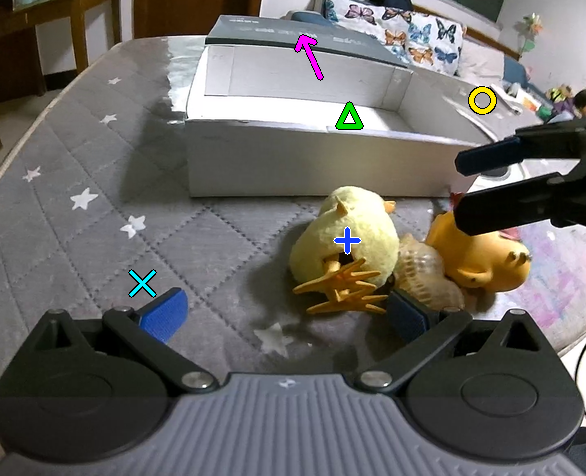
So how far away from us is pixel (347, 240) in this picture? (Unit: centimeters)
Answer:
That's 15.4 cm.
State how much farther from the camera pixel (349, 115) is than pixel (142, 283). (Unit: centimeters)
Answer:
Depth difference is 18.1 cm.
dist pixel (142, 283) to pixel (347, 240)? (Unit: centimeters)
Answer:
Estimated: 12.5 cm.
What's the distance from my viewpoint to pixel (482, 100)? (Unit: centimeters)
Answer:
58.8 cm from the camera.
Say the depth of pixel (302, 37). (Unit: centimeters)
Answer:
About 35.8 cm from the camera.
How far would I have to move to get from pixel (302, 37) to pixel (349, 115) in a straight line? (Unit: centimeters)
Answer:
My estimate is 13.7 cm.
